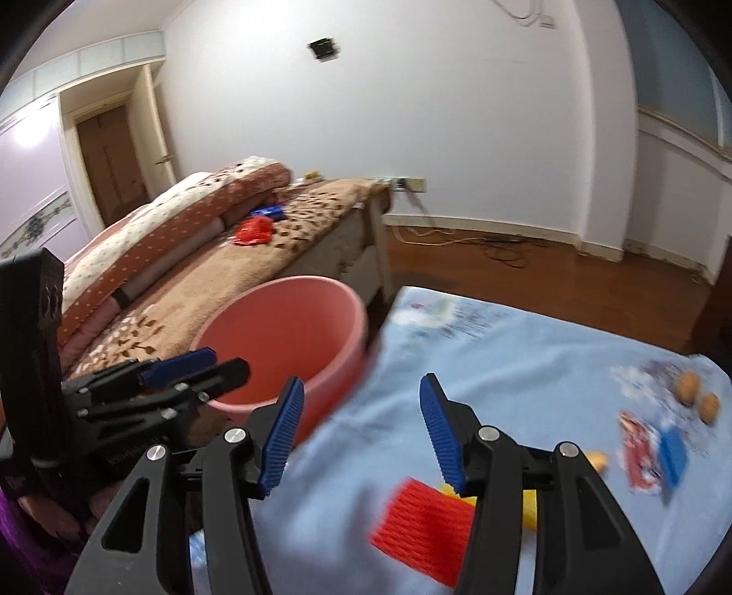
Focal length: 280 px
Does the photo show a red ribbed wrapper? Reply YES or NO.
YES
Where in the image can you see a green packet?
No green packet in view, so I can't say.
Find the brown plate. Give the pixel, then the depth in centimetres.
I'd need a view that shows the brown plate, and this one doesn't.
